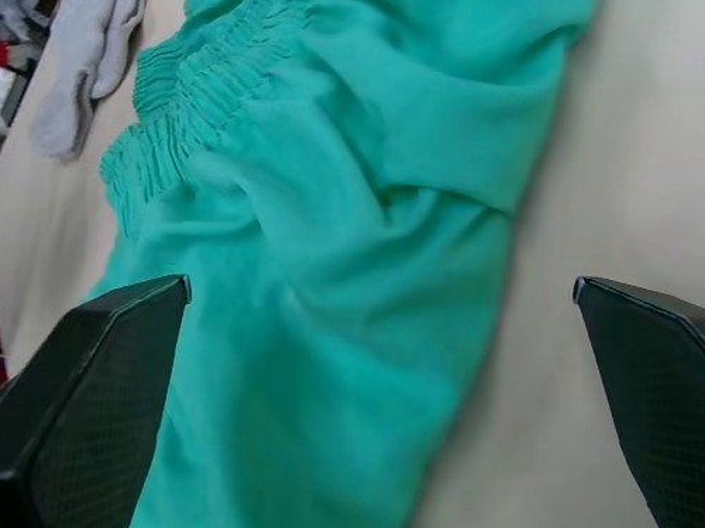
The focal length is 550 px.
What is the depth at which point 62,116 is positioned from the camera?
445mm

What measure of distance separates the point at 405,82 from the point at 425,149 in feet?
0.049

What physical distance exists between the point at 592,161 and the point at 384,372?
6.2 centimetres

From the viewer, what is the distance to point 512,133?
4.38 inches

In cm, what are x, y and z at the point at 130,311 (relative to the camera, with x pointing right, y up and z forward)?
(-3.1, -0.7, 7.7)

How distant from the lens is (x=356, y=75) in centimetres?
11.7

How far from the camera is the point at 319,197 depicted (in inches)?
4.56

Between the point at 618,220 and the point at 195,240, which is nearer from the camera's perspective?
the point at 618,220

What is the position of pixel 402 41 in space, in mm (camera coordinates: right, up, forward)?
(11, 51, 122)

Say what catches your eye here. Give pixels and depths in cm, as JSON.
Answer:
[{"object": "grey socks", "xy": [95, 42], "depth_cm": 43.1}]

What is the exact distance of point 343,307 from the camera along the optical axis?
0.360 ft

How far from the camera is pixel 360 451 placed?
0.112 metres

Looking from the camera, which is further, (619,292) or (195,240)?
(195,240)

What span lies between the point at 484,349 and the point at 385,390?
0.022 metres

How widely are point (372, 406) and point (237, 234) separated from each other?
5.5 cm

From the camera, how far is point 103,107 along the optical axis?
41.1 centimetres

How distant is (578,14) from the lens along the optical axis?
0.380ft
